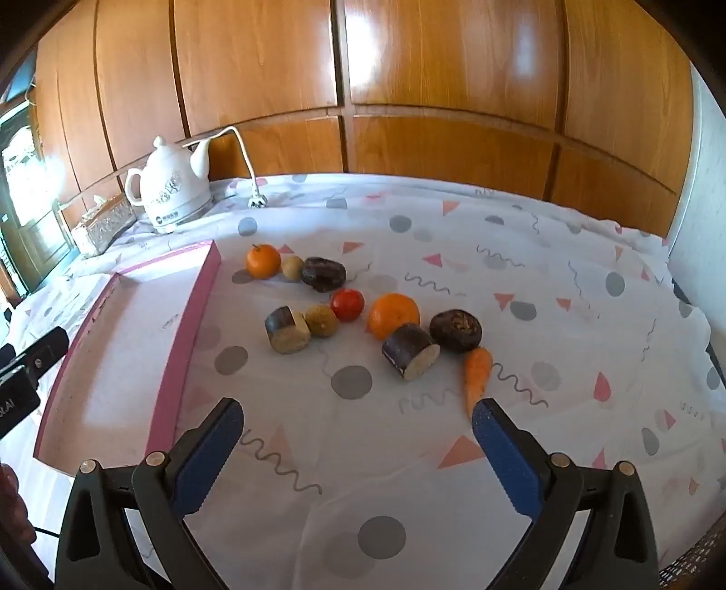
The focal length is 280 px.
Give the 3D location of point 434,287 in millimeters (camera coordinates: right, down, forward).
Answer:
(69, -27, 240)

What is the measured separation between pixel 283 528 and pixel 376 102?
53.2cm

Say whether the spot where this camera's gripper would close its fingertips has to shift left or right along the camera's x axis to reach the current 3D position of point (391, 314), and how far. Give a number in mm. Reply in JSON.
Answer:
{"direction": "right", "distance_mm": 22}

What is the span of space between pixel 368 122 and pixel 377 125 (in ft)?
0.051

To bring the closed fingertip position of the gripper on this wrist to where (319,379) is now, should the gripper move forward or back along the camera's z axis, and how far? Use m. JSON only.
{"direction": "forward", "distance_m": 0.052}

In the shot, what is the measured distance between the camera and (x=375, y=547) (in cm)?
10.7

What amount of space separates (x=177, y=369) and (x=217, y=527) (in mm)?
118

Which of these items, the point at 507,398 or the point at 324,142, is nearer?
the point at 507,398

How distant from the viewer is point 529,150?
1.168 ft

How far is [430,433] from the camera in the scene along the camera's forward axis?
0.151 m

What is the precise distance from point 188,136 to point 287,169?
10.09 inches

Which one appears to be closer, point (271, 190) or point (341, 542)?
point (341, 542)

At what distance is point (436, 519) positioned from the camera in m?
0.115

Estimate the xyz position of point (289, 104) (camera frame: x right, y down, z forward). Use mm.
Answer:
(-119, -376, 377)

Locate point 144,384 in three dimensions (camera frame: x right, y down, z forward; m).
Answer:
(-0.171, 0.054, 0.172)

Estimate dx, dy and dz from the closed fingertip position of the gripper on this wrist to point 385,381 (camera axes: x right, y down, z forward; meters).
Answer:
(0.017, 0.005, 0.050)

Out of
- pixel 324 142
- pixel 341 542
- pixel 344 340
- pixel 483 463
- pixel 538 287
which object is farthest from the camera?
pixel 324 142

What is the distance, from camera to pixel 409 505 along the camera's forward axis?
0.401 feet

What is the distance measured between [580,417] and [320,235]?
306mm

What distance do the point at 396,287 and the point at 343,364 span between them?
0.291ft

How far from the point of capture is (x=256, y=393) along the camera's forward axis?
173 millimetres

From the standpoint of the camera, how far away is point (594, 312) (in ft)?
0.677

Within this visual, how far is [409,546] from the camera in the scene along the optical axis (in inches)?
4.18

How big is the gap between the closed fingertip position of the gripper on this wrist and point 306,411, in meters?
0.053

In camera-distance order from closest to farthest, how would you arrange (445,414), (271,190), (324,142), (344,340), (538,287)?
1. (445,414)
2. (344,340)
3. (538,287)
4. (271,190)
5. (324,142)

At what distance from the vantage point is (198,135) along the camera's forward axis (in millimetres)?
423

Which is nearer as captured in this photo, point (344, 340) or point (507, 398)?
point (507, 398)
